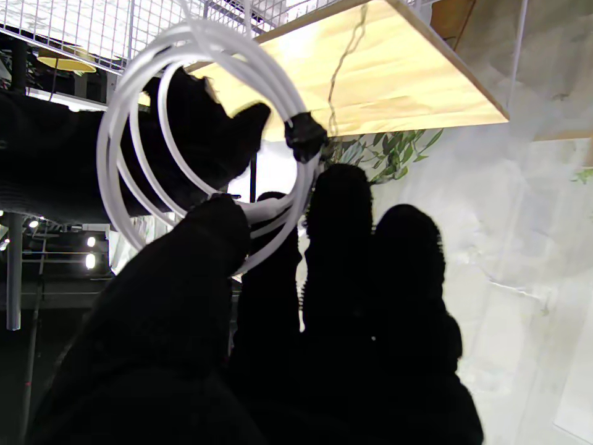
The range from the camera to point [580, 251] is 45.0 cm.
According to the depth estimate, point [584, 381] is 41.4 cm from the camera.
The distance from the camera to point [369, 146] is 81.0 cm.
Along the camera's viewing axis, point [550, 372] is 44.0 cm out.
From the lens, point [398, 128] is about 43.2 cm away.
